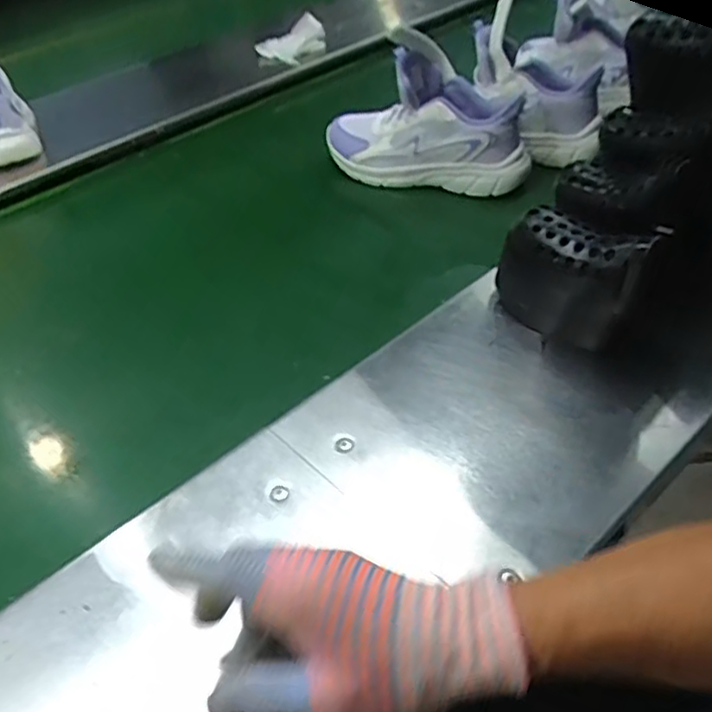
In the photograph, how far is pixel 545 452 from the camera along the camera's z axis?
48.2 centimetres

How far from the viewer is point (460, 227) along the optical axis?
81.5 centimetres

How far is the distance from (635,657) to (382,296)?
1.511 feet

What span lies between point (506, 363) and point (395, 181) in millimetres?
356

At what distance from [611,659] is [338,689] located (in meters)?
0.131

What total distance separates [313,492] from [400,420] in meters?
0.092

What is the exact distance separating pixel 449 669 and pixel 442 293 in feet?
1.390

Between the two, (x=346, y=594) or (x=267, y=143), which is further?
(x=267, y=143)

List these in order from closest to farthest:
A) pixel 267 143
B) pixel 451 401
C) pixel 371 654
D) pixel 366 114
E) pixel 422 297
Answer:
pixel 371 654 < pixel 451 401 < pixel 422 297 < pixel 366 114 < pixel 267 143

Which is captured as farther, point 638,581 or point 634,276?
point 634,276

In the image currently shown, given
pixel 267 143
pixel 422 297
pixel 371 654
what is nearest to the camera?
pixel 371 654

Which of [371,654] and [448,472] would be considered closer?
[371,654]

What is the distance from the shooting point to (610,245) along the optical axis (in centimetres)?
48.9

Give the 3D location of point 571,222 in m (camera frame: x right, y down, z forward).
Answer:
(0.168, -0.104, 0.524)

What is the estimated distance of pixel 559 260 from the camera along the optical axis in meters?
0.520

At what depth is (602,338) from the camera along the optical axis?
1.724 feet

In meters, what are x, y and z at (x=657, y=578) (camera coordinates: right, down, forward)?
(0.145, 0.107, 0.323)

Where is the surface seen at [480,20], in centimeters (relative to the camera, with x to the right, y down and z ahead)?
(14.8, -39.8, 79.4)

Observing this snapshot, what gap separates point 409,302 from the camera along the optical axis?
704 mm

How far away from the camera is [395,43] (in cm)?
76.7

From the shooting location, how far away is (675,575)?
0.321 metres

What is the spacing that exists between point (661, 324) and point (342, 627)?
34.4 centimetres

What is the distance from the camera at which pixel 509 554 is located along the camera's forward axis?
429 mm
